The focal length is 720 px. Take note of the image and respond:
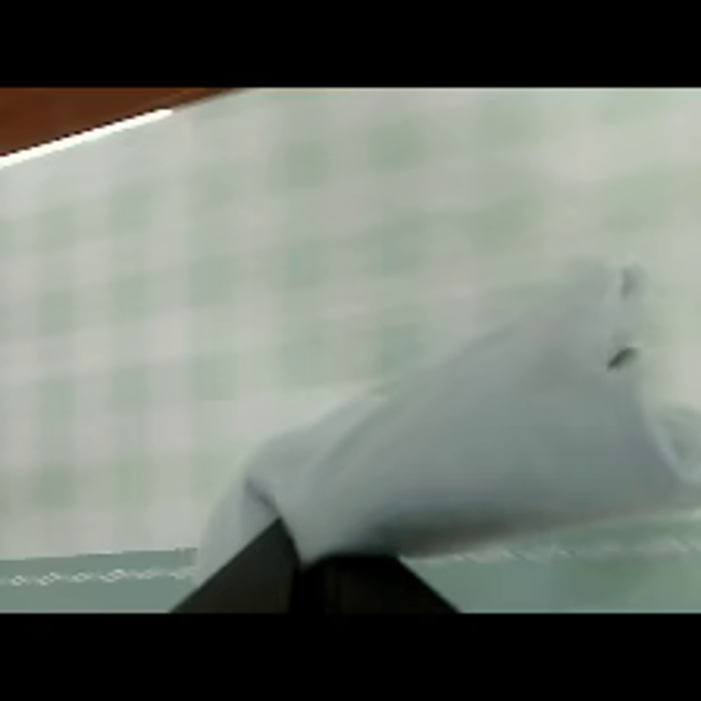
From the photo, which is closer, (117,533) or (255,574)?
(255,574)

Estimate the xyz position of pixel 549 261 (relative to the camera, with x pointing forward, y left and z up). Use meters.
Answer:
(0.495, -0.169, 0.088)

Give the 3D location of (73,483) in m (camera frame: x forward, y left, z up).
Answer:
(0.637, 0.205, -0.084)

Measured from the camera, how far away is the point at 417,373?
20.52 inches

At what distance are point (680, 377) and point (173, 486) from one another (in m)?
0.385

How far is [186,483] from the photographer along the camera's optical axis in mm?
592

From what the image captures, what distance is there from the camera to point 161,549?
1.959 feet

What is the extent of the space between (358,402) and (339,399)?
0.016m

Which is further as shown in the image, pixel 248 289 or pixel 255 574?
pixel 248 289

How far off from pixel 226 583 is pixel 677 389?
1.344ft

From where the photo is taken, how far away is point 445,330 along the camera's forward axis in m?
0.521

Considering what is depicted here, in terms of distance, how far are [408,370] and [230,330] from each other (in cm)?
15.6

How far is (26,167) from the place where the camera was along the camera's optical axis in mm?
663

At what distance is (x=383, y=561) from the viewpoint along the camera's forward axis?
15.3cm

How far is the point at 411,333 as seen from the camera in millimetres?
531

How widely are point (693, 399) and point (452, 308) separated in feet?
0.546

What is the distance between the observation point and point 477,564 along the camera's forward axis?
500mm

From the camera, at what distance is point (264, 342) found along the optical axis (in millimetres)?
579

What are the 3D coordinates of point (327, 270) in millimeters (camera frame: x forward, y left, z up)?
(560, -18, 93)

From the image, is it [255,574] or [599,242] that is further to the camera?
[599,242]

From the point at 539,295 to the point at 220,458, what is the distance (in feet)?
0.901
